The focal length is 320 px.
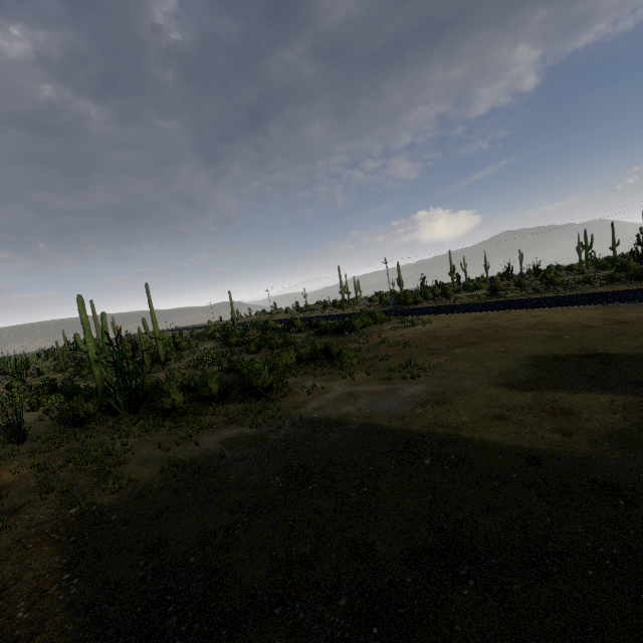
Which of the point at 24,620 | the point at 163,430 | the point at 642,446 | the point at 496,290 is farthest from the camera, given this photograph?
the point at 496,290

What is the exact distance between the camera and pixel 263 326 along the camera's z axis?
52.9 meters

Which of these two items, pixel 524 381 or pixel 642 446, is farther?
pixel 524 381

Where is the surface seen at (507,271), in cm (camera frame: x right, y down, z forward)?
(4127, -1101, 7119)

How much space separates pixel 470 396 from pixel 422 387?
2530mm

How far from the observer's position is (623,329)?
59.7ft

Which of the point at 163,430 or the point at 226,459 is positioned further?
the point at 163,430

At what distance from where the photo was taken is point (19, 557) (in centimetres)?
819

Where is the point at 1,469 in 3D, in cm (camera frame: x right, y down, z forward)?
(-1397, 647, 1403)

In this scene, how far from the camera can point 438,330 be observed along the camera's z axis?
27.9 m

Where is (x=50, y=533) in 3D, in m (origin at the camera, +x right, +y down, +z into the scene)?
(-7.51, 5.89, 8.91)

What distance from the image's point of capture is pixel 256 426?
14.0 metres

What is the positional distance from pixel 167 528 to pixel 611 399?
13.9 metres

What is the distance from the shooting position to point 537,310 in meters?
27.9

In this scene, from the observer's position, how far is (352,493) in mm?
8164

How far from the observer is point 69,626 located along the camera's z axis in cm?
588

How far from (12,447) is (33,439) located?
1.55m

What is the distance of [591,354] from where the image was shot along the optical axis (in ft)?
50.4

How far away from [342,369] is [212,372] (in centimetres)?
1378

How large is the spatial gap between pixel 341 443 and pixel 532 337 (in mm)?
15943

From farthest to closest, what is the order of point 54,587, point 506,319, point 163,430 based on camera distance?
point 506,319 > point 163,430 > point 54,587

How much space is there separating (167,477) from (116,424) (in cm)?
964

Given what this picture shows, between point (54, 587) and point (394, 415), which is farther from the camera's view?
point (394, 415)
